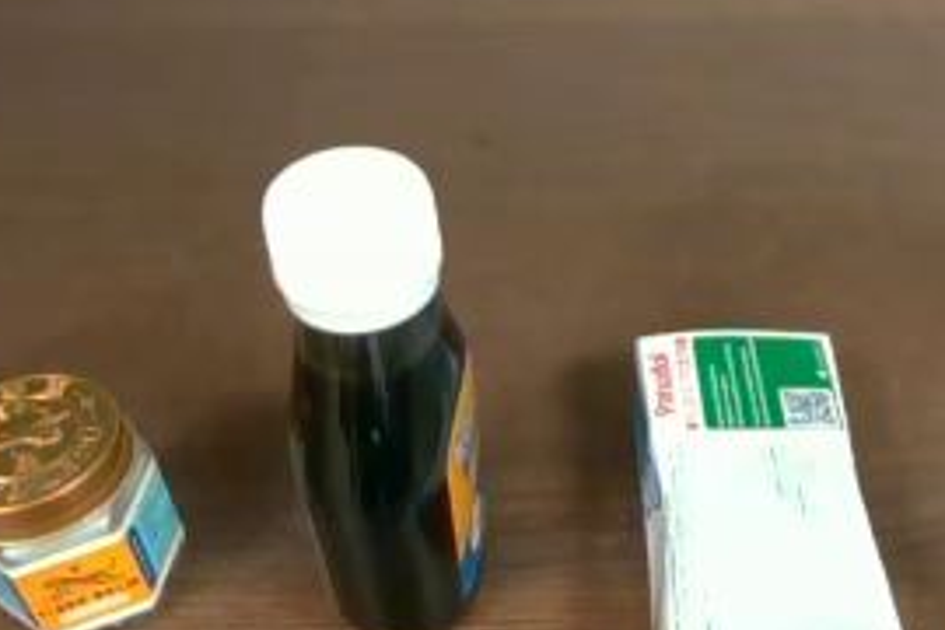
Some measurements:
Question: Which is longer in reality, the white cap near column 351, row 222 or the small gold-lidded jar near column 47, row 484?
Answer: small gold-lidded jar

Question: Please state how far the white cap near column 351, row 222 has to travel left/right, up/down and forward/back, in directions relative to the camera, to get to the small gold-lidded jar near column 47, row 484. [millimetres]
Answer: left: 70; down: 49; forward: 33

